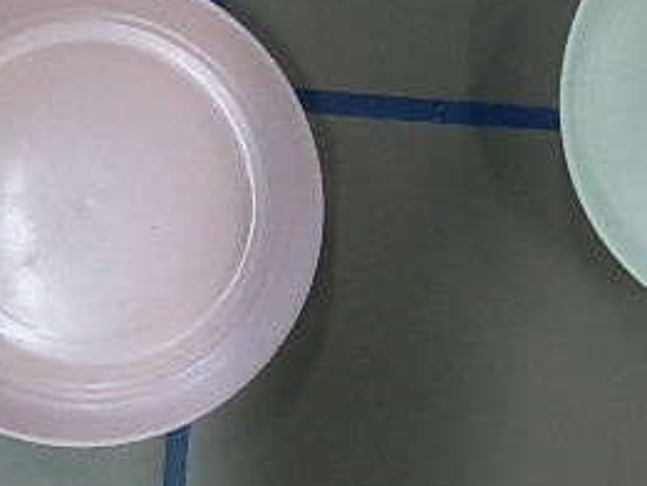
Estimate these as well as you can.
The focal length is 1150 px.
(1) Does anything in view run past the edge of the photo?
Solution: Yes
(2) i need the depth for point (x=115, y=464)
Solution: Roughly 510mm.
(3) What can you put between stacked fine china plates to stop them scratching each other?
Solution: Felt pads or paper towels
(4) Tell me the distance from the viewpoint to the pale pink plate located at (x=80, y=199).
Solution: I'd estimate 491mm.
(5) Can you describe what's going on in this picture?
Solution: A pale pink plate with a raised inner ring sits on a dark grey surface at the left, partly cut off by the frame. Part of a pale green round dish shows at the right edge. Strips of blue, tape-like material run across the surface.
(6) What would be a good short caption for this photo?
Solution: Two pastel round dishes on a dark surface marked with blue strips.
